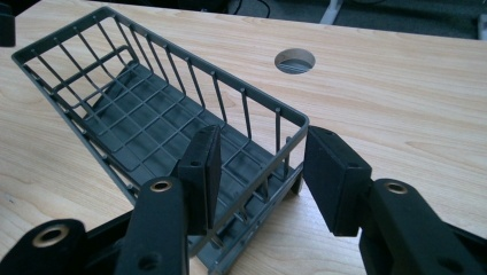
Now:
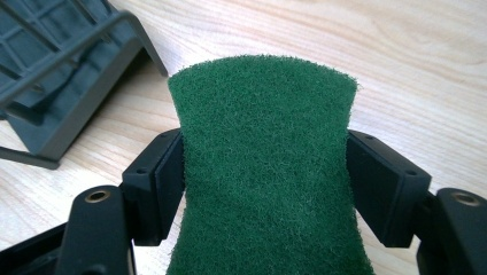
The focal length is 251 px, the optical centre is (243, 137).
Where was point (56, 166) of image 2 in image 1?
out of view
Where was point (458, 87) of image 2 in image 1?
out of view
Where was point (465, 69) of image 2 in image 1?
out of view
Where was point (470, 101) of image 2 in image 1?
out of view
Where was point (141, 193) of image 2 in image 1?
on the gripper
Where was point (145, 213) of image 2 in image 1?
on the gripper
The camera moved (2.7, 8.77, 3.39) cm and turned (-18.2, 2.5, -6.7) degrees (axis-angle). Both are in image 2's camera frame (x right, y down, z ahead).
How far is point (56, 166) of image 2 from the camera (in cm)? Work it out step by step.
Match in image 1: out of view, so can't triangulate
Depth ≈ 15.3 cm
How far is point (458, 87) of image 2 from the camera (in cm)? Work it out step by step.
Match in image 1: out of view, so can't triangulate
Depth ≈ 16.2 cm
